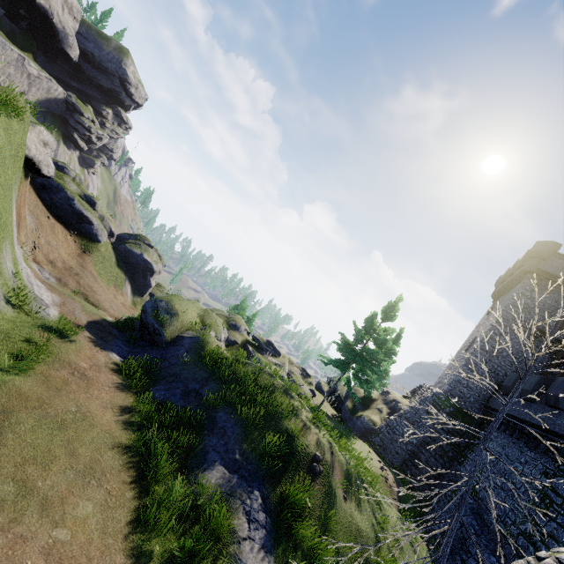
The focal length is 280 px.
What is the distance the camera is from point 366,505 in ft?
38.5

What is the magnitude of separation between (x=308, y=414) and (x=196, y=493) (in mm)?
6325

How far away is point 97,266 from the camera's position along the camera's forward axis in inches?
1012

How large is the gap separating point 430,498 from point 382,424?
236 inches

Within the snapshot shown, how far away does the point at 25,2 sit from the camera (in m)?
40.1

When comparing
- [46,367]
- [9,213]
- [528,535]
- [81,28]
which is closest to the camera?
[46,367]

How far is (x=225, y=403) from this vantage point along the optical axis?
37.3 ft

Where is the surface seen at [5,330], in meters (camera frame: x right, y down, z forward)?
(-9.56, 1.66, 9.76)

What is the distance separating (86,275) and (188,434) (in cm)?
1943

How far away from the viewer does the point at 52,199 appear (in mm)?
23219

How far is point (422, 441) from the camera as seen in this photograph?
957 inches

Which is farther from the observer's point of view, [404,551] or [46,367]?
[404,551]

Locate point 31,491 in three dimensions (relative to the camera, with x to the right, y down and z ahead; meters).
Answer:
(-5.06, 4.22, 5.69)

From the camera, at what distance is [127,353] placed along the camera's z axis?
47.7 ft

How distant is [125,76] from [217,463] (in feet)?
247

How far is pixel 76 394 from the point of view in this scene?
29.8 ft

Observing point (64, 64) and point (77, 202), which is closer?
point (77, 202)

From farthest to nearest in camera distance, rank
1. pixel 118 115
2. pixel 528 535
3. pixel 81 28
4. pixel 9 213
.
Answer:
pixel 118 115
pixel 81 28
pixel 528 535
pixel 9 213

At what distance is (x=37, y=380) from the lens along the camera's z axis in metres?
8.79

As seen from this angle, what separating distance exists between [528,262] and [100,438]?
112 feet

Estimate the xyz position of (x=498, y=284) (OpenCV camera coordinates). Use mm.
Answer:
(26900, 274, 35062)

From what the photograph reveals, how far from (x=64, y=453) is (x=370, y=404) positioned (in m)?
29.2

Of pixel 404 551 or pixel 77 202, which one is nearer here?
pixel 404 551
